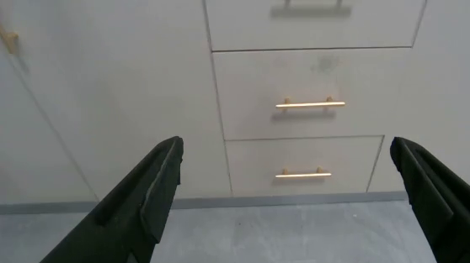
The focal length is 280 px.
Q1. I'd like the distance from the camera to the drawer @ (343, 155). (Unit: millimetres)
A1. around 724 millimetres

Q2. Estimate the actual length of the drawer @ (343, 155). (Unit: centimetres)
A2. around 38.9 centimetres

